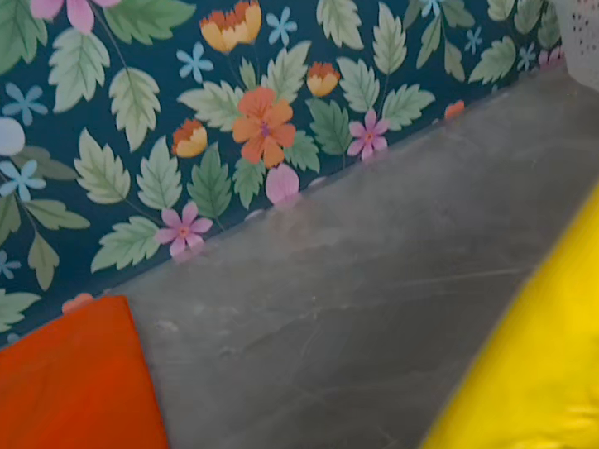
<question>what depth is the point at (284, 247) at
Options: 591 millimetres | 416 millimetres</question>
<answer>591 millimetres</answer>
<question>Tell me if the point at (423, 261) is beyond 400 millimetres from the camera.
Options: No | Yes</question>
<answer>Yes</answer>
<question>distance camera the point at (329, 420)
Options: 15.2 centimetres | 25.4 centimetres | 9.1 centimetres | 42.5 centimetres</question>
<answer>42.5 centimetres</answer>
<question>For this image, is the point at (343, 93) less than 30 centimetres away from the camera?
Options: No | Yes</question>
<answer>No</answer>
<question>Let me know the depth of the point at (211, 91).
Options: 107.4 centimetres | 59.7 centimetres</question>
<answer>59.7 centimetres</answer>
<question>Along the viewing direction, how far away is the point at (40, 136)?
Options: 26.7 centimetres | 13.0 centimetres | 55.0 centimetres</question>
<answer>55.0 centimetres</answer>
